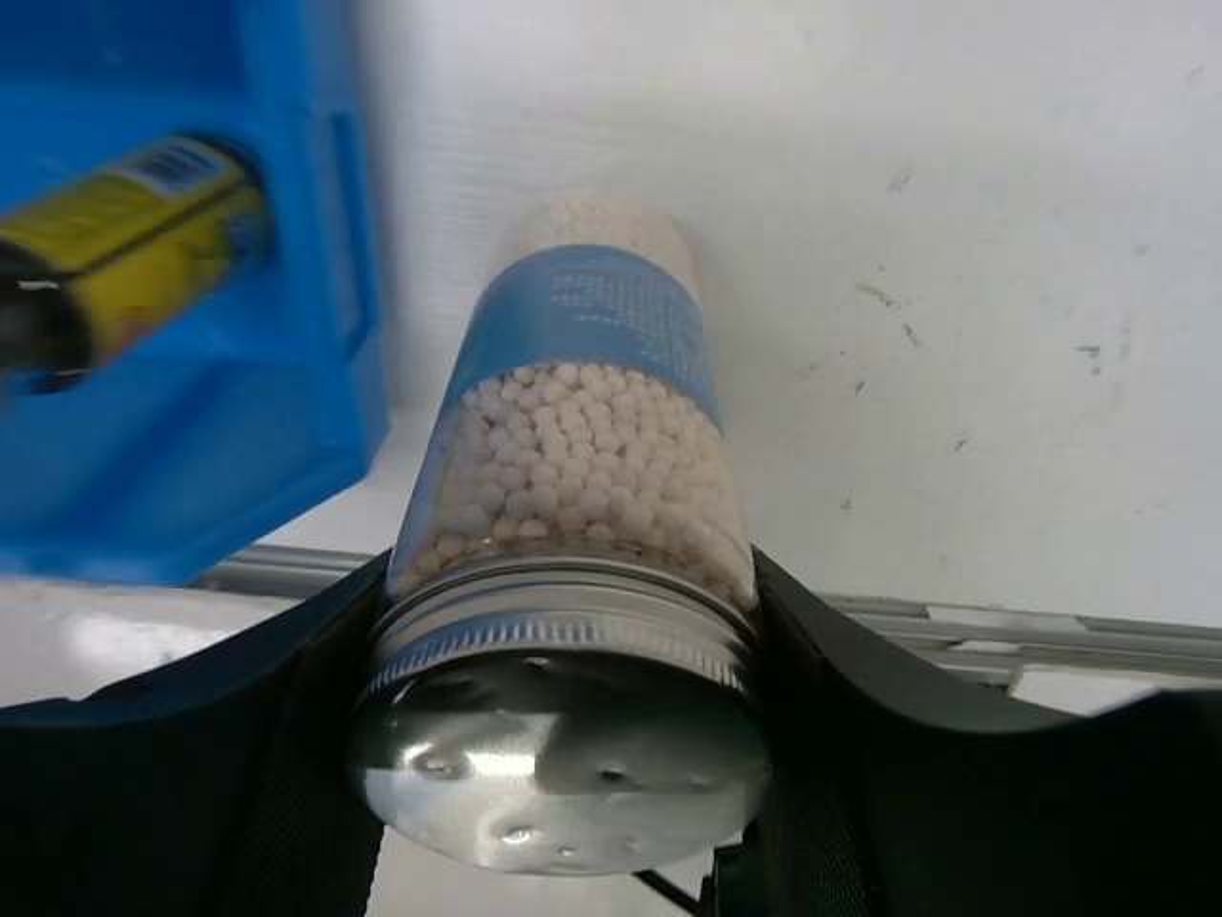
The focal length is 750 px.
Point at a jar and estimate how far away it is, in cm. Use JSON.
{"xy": [562, 673], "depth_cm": 8.8}
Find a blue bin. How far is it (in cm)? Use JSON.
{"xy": [226, 425], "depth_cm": 24.4}
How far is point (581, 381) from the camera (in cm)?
13.2
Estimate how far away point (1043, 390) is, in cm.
28.0
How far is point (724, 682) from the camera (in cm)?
9.2
